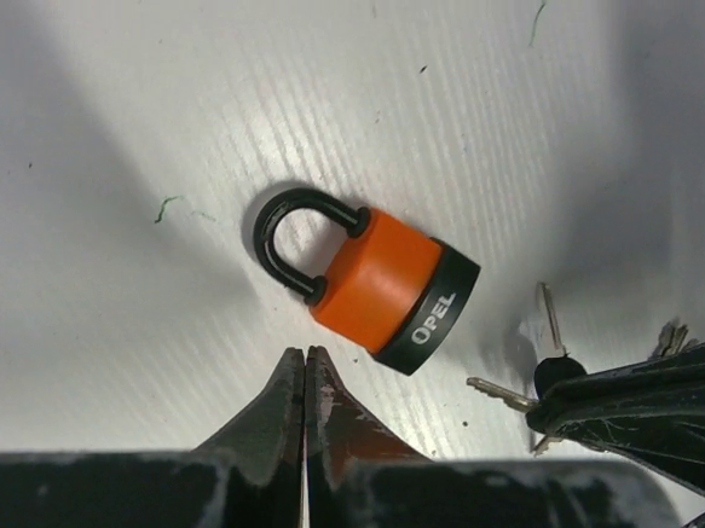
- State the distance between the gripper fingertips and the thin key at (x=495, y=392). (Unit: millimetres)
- approximately 108 mm
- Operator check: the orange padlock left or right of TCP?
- right
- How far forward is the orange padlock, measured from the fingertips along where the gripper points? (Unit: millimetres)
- approximately 23 mm
